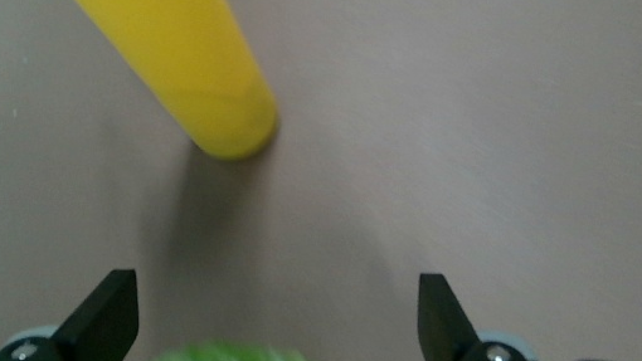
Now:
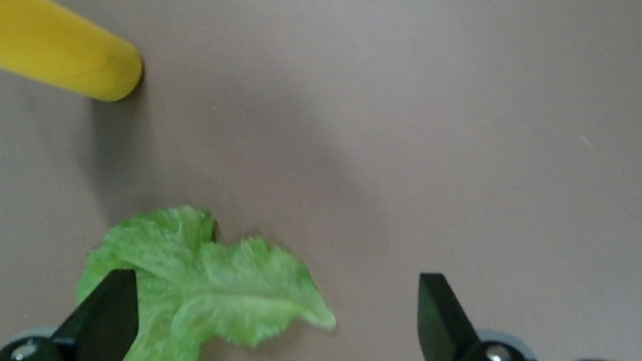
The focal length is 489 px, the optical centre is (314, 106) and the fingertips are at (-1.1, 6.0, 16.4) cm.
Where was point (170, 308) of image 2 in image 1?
out of view
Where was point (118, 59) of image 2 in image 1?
[257, 99]
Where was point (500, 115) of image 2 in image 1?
out of view
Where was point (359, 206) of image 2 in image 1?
out of view
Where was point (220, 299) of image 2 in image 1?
out of view
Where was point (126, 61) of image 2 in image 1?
[264, 106]
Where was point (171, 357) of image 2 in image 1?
out of view
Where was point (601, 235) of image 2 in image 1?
out of view
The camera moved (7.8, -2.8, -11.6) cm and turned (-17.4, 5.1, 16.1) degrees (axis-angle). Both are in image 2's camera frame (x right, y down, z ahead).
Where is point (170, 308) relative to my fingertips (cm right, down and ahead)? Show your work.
Match in image 1: out of view, so can't triangulate
Estimated depth: about 30.2 cm
Right of the camera = (x - centre x) * depth / focal length = (170 - 314) * 30.2 / 489 = -8.9 cm
Down from the camera = (y - centre y) * depth / focal length = (308 - 106) * 30.2 / 489 = 12.5 cm
Offset = (right, down, depth) - fingertips = (-8.9, 12.5, 30.2) - (-1.1, 6.0, 16.4) = (-7.8, 6.5, 13.8) cm
Between the fingers? no
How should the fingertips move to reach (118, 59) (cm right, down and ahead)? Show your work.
Match in image 1: (257, 99)
Lens distortion: small
Corrected for the turn = (257, 99) rotated by (17.4, -5.1, -16.1) degrees = (187, -30)
Disparity in y = -30 - 59 = -89 px
Pixels from centre = -30 - 106 = -136 px
Depth = (focal length * move down - pixels from centre * move ahead) / disparity = (489 * (-2.8) - (-136) * (-11.6)) / (-89) = (-1369.2 - 1577.6) / (-89) = -2946.8 / (-89) = 33.1 cm
Right of the camera = (x - centre x) * depth / focal length = (118 - 314) * 33.1 / 489 = -13.3 cm
Down from the camera = (y - centre y) * depth / focal length = (59 - 106) * 33.1 / 489 = -3.2 cm
Offset = (right, down, depth) - fingertips = (-13.3, -3.2, 33.1) - (-1.1, 6.0, 16.4) = (-12.2, -9.2, 16.7) cm
Between the fingers? no
